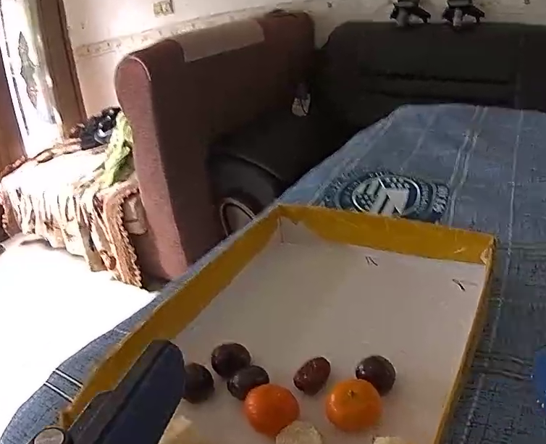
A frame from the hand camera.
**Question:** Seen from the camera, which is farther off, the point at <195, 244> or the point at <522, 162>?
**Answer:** The point at <195, 244>.

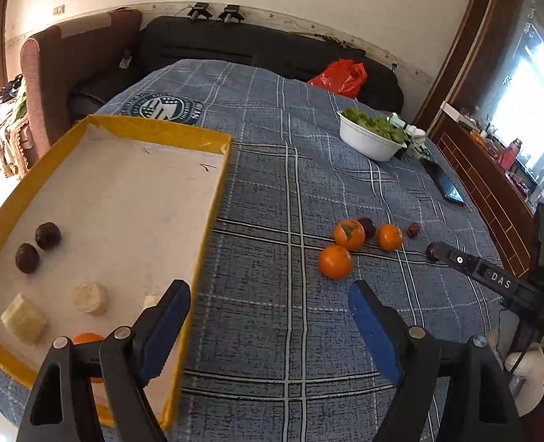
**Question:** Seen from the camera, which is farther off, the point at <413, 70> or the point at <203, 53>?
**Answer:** The point at <413, 70>.

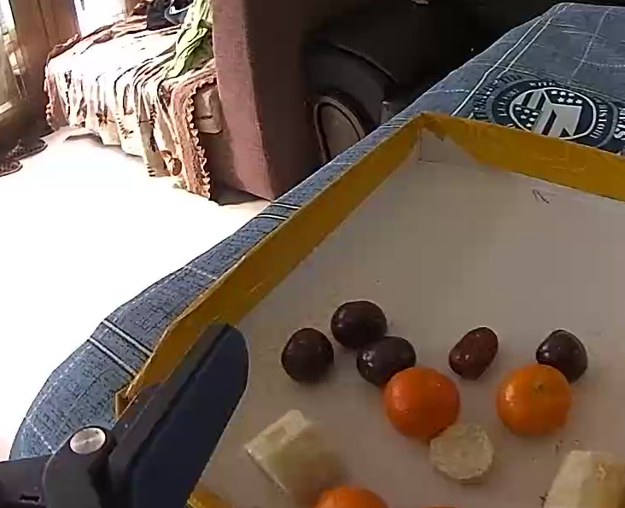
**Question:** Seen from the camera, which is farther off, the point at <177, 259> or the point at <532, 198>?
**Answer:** The point at <177, 259>.

